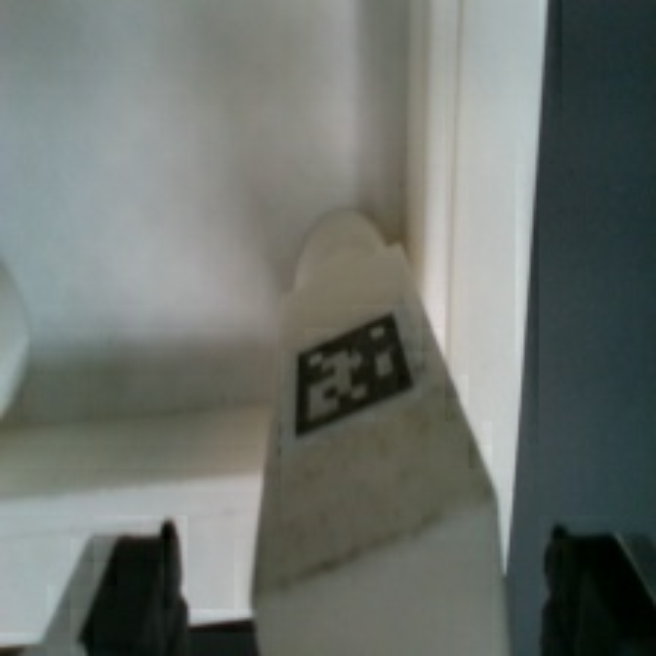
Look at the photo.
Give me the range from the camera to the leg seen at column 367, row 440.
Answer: It's roughly 2.8 inches from the lens.
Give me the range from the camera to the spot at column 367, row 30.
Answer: It's roughly 5.3 inches from the lens.
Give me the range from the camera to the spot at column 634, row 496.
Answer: It's roughly 6.8 inches from the lens.
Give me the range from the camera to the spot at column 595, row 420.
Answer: It's roughly 6.5 inches from the lens.
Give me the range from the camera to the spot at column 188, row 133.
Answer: It's roughly 5.4 inches from the lens.
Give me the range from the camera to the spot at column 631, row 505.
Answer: It's roughly 6.8 inches from the lens.
